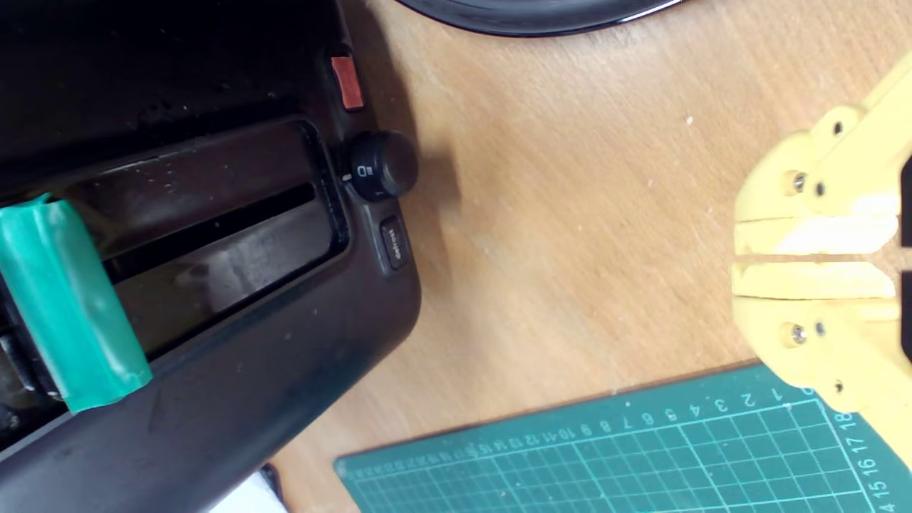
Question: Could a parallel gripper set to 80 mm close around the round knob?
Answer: Yes.

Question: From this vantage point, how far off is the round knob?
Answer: 274 mm.

